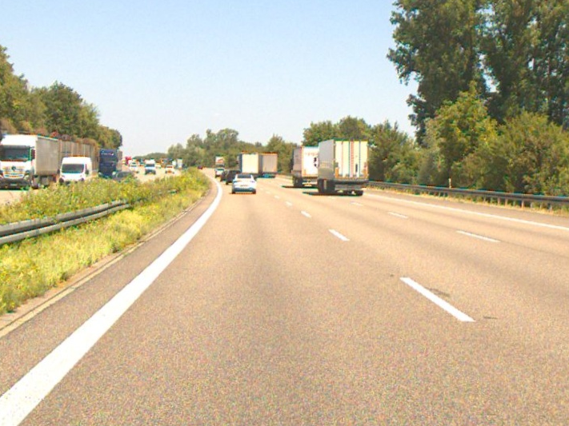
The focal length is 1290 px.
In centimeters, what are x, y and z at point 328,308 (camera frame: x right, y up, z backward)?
(51, -107, -1511)

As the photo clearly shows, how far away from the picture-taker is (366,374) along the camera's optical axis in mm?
10246

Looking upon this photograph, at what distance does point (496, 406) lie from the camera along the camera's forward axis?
28.7ft

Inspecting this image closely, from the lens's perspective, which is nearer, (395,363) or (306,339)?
(395,363)

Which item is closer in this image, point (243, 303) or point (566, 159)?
point (243, 303)

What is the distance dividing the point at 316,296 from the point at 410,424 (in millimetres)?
8495

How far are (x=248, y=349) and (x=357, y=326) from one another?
205 cm

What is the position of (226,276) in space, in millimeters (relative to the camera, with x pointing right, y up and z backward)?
(-871, -912, -19549)

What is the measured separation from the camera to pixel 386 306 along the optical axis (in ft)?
50.3

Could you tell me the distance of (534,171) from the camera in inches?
2872

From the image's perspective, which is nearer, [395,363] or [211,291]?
[395,363]

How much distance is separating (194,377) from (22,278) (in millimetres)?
6344

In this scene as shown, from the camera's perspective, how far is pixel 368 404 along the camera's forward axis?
345 inches

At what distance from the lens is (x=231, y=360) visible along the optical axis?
10888 mm

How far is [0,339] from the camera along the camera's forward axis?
12.4 metres

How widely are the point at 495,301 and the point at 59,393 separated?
8094 millimetres

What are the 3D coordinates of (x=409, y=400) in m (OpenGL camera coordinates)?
(0.86, -1.23, -8.98)

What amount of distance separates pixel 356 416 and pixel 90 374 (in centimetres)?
245

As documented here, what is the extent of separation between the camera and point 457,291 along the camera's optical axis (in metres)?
17.3

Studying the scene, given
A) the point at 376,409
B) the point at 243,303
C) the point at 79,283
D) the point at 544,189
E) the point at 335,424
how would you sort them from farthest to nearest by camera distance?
the point at 544,189, the point at 79,283, the point at 243,303, the point at 376,409, the point at 335,424

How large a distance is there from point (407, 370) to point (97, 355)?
2718 mm

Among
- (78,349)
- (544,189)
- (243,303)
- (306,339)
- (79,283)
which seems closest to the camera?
(78,349)

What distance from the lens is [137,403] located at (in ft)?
28.8
